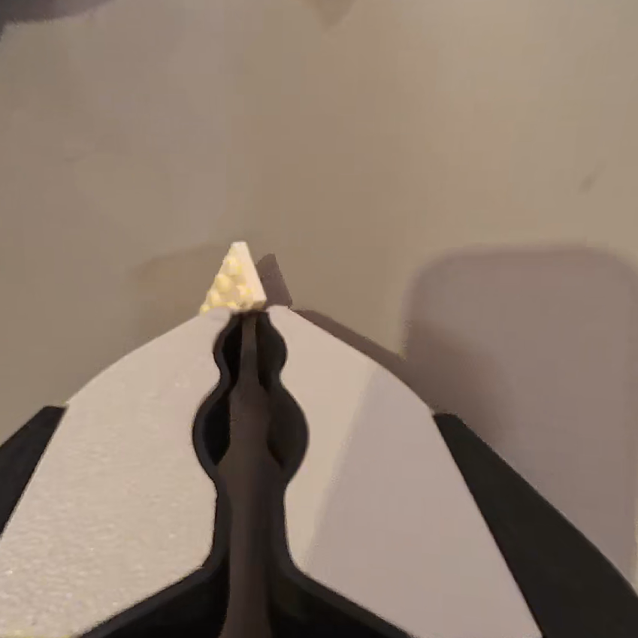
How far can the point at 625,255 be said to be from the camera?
135mm

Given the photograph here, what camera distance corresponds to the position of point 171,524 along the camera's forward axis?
73 mm

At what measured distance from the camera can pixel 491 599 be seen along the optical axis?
7.0cm

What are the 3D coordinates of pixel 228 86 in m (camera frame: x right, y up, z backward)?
(-0.029, 0.069, -0.184)

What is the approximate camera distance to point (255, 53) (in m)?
0.18

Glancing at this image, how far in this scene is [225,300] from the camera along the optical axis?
5.86 inches

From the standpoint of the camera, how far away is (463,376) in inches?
5.56

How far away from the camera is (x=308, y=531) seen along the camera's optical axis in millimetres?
75

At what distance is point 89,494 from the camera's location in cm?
7.6

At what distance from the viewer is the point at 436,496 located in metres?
0.08
